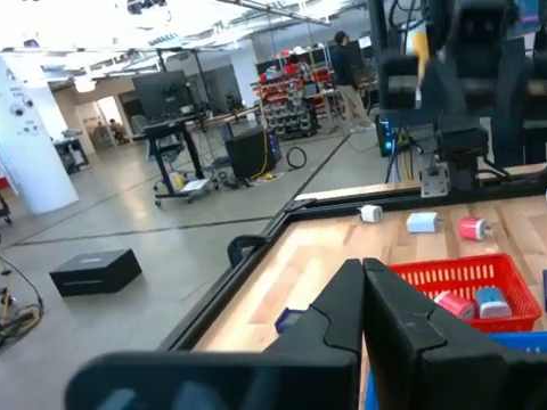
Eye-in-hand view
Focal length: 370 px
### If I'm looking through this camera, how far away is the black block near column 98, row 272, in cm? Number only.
256.7

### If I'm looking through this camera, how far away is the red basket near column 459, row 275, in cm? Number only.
43.2

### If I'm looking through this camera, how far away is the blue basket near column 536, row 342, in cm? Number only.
29.4

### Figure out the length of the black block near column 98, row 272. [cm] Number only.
62.1

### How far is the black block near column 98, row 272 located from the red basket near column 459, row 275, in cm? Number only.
279.6

